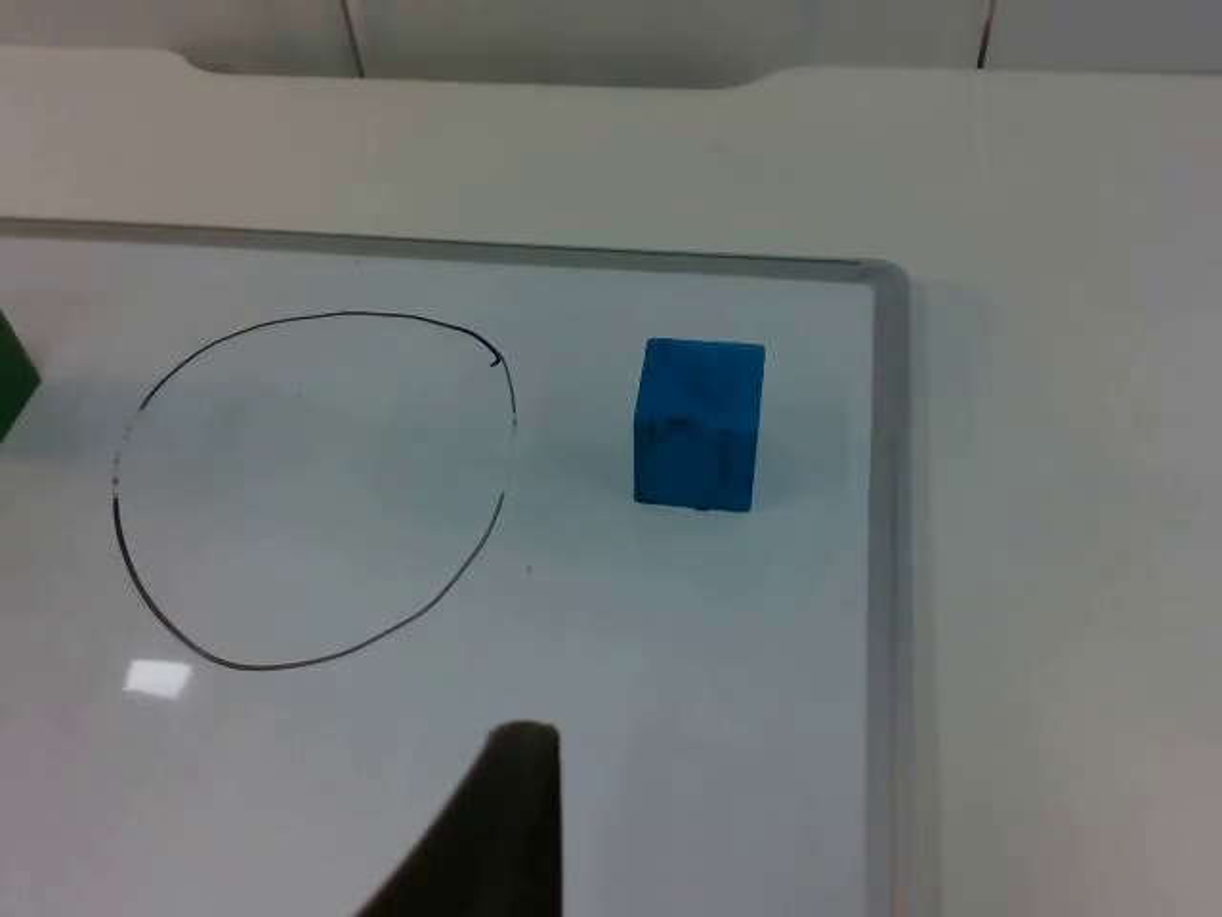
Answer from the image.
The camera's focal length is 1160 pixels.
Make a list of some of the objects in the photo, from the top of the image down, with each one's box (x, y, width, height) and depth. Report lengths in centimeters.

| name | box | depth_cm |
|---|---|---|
| whiteboard | [0, 237, 907, 680] | 48.4 |
| blue cube | [634, 338, 132, 174] | 44.7 |

